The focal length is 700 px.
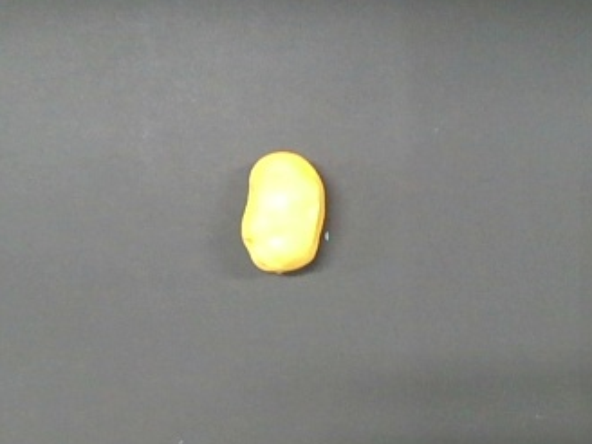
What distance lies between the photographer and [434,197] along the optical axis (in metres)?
0.577

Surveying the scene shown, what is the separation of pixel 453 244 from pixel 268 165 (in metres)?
0.166

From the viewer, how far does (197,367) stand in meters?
0.588

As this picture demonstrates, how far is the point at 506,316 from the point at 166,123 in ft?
1.057

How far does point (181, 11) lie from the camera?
1.908 feet

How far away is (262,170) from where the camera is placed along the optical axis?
0.548 meters

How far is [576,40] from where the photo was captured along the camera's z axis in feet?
1.865

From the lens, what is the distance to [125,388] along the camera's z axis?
0.591m

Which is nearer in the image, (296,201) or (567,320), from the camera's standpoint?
(296,201)

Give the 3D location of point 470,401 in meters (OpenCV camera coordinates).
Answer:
(0.147, 0.152, 0.579)

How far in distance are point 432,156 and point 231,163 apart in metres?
0.163

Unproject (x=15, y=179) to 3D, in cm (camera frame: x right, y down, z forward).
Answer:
(-23.6, -3.5, 59.1)

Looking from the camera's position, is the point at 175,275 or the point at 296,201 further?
the point at 175,275

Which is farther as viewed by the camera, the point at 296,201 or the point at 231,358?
the point at 231,358

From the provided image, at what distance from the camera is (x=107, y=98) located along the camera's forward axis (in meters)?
0.586

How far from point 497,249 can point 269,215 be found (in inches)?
7.51

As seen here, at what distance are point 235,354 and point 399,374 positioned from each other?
0.140 meters

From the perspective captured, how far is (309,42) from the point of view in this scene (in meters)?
0.578

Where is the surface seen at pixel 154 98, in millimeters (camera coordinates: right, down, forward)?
(-116, -100, 584)

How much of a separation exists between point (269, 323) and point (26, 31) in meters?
0.312

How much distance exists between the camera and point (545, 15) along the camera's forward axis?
56.9cm
